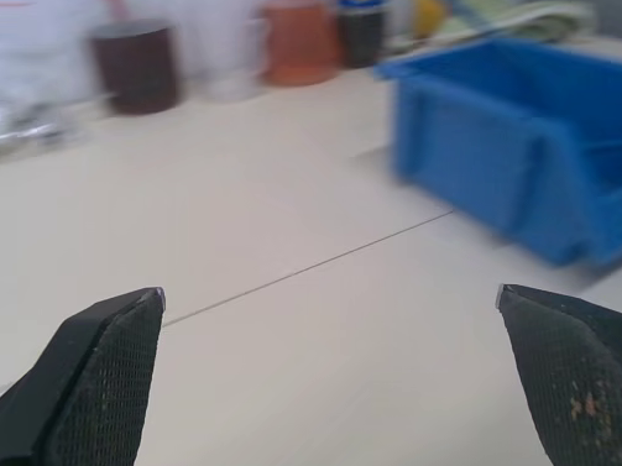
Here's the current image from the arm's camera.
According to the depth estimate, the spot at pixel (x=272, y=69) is 57 centimeters from the camera.
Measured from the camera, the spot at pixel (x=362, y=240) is 31 centimeters away.
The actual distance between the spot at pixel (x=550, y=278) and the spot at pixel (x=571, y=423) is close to 21 centimeters.
